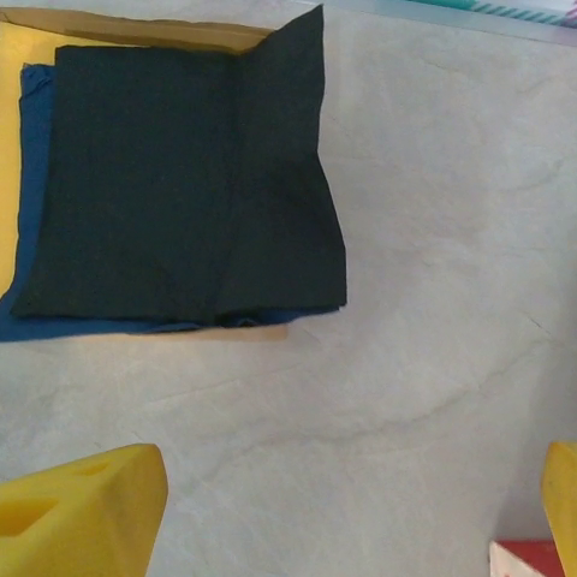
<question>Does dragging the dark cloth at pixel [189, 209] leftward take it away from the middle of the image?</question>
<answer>Yes</answer>
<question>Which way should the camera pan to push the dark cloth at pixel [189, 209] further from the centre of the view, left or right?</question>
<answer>Right</answer>
